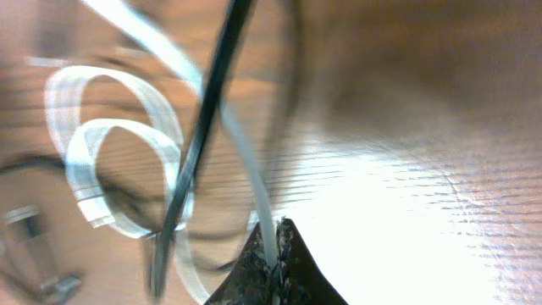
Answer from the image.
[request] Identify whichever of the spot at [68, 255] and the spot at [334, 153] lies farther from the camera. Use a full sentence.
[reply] From the camera's viewpoint, the farther of the spot at [68, 255] and the spot at [334, 153] is the spot at [68, 255].
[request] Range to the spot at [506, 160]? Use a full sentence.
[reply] The depth of the spot at [506, 160] is 11.1 centimetres.
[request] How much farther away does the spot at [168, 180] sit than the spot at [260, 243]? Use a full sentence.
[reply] In this image, the spot at [168, 180] is behind the spot at [260, 243] by roughly 10.7 centimetres.
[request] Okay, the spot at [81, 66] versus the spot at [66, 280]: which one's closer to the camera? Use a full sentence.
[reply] For the spot at [81, 66] versus the spot at [66, 280], closer to the camera is the spot at [81, 66].
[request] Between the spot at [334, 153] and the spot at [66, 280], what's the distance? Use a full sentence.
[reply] The actual distance between the spot at [334, 153] and the spot at [66, 280] is close to 31.6 centimetres.
